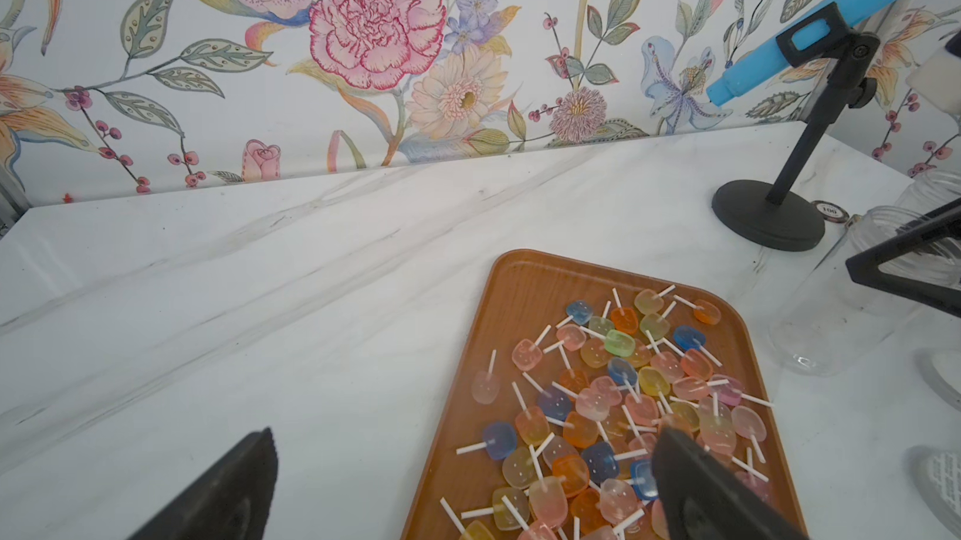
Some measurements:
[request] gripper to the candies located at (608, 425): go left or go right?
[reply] Right
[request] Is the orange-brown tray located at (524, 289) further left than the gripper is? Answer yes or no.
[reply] No
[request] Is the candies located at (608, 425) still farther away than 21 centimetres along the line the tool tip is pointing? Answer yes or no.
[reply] No
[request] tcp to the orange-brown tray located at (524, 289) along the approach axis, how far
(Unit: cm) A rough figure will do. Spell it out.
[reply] Twenty-four centimetres
